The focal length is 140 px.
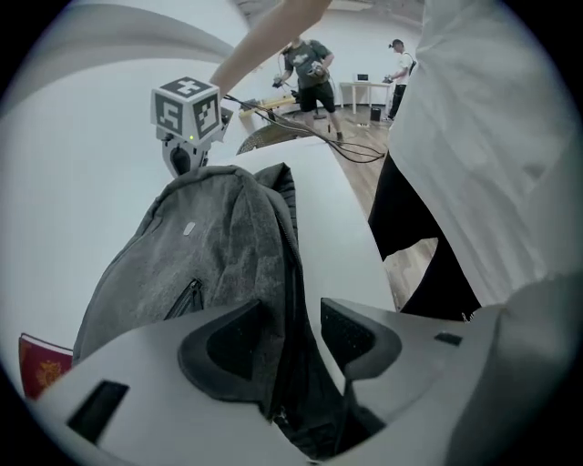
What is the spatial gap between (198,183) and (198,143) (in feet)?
0.185

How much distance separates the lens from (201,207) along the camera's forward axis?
0.157 meters

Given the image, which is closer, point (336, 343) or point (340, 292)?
point (336, 343)

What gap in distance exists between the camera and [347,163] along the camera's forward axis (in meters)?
1.528

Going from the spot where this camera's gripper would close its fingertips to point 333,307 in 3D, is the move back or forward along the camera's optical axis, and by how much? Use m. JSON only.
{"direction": "back", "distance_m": 0.033}

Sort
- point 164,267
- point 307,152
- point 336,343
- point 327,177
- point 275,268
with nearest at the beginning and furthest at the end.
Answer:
1. point 336,343
2. point 275,268
3. point 164,267
4. point 327,177
5. point 307,152

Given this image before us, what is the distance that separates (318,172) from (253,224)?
156 mm

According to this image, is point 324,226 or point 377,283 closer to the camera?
point 377,283

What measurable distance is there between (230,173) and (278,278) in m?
0.144

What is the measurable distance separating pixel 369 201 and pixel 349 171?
50.8cm

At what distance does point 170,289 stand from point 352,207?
24.8cm

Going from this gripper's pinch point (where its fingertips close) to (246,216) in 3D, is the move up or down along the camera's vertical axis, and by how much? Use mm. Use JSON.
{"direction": "up", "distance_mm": 70}

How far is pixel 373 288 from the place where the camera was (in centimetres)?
11.3

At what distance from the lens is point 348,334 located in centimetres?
6.1

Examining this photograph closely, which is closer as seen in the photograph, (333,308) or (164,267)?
(333,308)

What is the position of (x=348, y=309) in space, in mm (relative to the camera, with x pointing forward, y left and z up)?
(69, -33, -44)

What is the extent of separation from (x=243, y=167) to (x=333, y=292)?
0.299 meters

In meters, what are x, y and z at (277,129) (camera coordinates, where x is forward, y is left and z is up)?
(0.724, 0.082, 0.629)

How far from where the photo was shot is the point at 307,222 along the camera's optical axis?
17.0cm

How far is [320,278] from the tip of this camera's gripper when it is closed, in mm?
30

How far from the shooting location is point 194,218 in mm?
153

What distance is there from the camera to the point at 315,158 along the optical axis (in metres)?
0.241

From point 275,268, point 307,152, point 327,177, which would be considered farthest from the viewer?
point 307,152

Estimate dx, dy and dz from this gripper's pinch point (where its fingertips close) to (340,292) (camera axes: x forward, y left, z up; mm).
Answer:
(8, -38, -2)

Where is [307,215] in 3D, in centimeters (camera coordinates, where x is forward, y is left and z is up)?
(17.7, -2.1, 2.3)

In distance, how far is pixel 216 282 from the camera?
111mm

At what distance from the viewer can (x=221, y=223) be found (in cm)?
14.0
